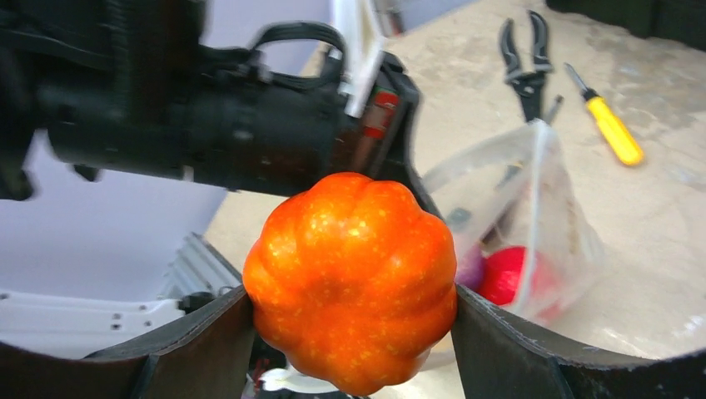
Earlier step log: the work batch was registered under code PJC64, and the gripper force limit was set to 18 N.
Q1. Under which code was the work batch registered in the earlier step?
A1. Code PJC64

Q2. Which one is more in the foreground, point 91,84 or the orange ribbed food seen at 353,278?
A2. I'd say the orange ribbed food seen at 353,278.

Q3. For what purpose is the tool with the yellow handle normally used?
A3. It is a screwdriver, which is normally used for turning screws.

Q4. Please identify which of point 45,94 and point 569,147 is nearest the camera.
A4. It's point 45,94.

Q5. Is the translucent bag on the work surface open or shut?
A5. Open

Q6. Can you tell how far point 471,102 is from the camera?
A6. The camera is 48 cm from point 471,102.

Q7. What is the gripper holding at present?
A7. The gripper is holding a glossy, orange, ribbed object that resembles a small pumpkin.

